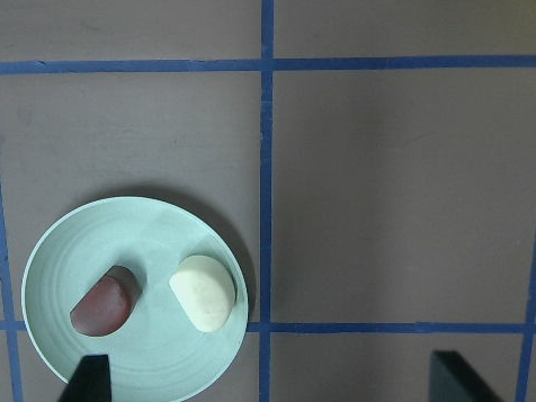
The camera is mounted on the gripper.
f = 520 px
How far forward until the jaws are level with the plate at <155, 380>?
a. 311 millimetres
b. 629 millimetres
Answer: a
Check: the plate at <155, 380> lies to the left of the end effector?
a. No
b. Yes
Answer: b
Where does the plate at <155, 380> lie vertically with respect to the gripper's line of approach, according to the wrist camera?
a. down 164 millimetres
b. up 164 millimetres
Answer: a
